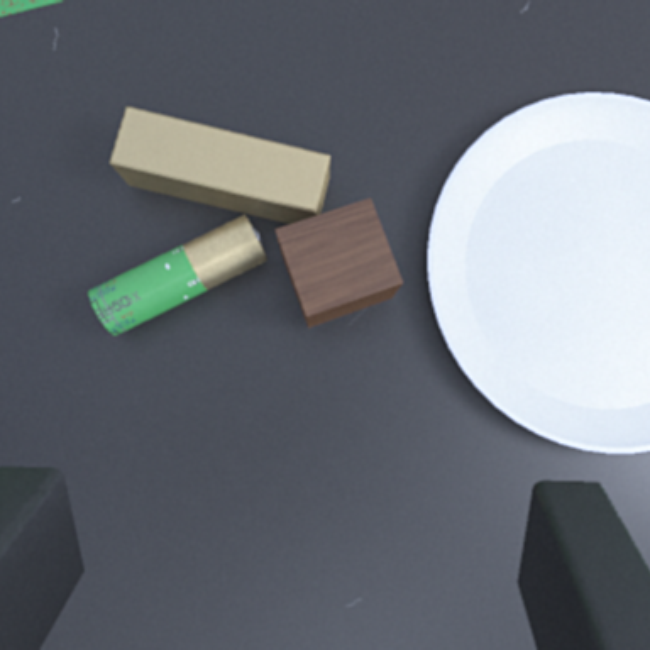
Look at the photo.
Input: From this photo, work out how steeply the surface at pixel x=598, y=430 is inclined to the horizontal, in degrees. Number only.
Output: 28
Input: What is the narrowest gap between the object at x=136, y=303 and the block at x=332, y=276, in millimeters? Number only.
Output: 6
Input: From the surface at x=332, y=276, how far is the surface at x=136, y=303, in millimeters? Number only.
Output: 79
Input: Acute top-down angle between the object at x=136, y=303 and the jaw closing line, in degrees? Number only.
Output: 29
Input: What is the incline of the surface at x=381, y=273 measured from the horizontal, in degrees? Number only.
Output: 0
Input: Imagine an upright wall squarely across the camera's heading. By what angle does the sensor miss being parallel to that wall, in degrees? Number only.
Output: 82
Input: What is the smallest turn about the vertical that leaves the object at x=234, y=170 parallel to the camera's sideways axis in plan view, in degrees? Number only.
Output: 13
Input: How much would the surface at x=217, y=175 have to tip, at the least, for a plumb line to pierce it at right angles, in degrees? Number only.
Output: 0
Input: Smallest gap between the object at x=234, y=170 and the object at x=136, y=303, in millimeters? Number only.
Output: 4
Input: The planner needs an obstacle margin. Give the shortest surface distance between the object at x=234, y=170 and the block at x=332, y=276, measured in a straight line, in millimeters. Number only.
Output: 4
